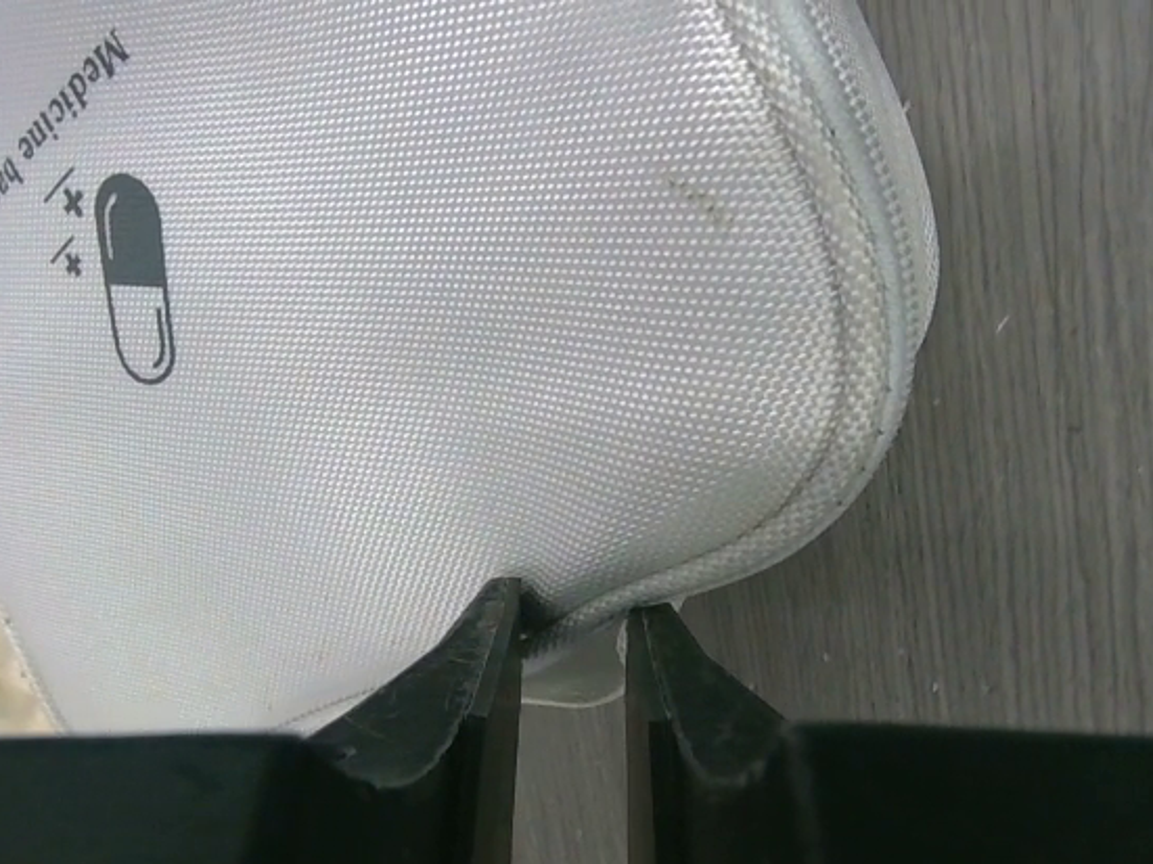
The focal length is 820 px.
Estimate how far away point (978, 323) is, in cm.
17.8
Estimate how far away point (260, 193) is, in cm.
14.5
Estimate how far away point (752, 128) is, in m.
0.108
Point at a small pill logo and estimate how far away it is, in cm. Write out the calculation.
Pixel: (126, 208)
Endpoints: (122, 173), (149, 383)
Size in pixels = √((149 − 122)² + (383 − 173)²) = 212 px
Real size ≈ 4.1 cm
Distance from the camera = focal length × real size ÷ size in pixels = 820 × 4.1 ÷ 212 = 15.9 cm
